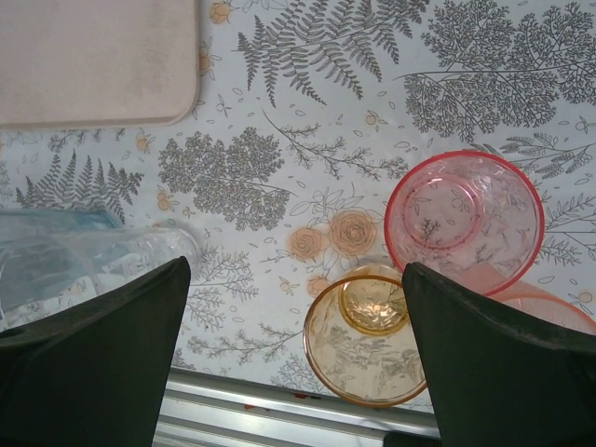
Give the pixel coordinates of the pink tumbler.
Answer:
(465, 223)

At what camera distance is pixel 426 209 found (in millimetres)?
291

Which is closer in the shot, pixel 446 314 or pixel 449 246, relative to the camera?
pixel 446 314

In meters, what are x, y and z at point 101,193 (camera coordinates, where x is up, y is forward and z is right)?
(0.029, 0.362, -0.197)

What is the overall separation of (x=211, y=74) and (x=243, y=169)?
8.8 cm

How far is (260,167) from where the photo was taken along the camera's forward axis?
1.048 feet

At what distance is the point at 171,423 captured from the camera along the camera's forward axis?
1.224 feet

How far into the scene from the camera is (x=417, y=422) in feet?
1.027

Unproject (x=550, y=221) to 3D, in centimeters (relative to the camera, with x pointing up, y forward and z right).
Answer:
(0.1, 27.1, 18.8)

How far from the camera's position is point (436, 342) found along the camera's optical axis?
11.4 centimetres

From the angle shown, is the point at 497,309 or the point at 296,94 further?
the point at 296,94

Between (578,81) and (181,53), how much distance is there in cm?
31.4

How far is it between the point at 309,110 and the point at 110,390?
0.259 metres

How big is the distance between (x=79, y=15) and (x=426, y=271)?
392mm

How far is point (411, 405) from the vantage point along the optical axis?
31.2 cm

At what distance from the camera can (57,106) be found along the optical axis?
1.175 feet

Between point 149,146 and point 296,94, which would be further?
point 149,146

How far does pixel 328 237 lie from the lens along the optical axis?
0.312m
